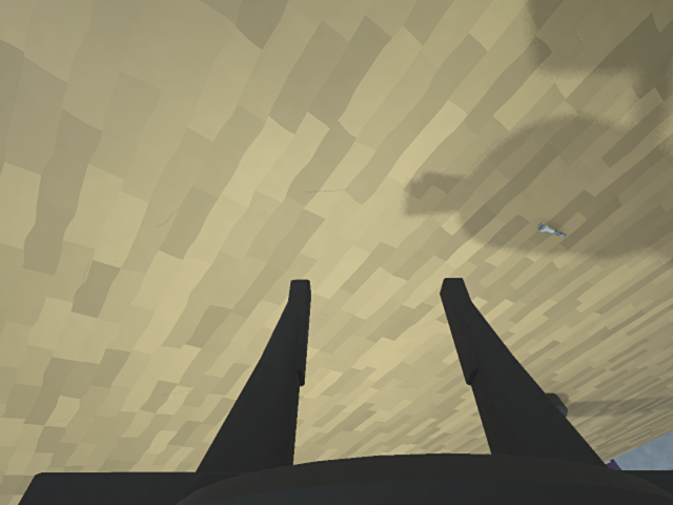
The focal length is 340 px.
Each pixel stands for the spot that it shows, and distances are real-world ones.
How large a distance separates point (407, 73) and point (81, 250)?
185 millimetres

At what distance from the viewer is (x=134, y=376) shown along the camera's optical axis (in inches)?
9.71

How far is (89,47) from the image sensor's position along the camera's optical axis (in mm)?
125

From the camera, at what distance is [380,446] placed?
42.6 centimetres

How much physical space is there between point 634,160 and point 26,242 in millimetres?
348

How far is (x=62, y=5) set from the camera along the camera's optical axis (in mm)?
116

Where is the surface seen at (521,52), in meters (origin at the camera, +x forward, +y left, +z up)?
(0.156, -0.086, 0.093)

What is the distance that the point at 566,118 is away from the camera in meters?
0.183

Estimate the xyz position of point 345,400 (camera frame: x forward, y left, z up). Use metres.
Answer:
(0.333, -0.009, -0.146)

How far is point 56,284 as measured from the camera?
18.5 centimetres

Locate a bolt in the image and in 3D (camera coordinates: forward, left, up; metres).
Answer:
(549,229), at (0.230, -0.145, 0.015)

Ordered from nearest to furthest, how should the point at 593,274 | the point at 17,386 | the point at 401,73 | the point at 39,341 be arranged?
the point at 401,73 → the point at 39,341 → the point at 17,386 → the point at 593,274

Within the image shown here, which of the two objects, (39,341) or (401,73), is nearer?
(401,73)

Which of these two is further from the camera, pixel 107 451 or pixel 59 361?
pixel 107 451

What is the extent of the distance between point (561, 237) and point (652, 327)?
0.238m

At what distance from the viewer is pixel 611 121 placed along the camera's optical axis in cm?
19.0

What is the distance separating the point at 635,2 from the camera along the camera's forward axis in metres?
0.153

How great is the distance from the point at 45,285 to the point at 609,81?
1.048ft
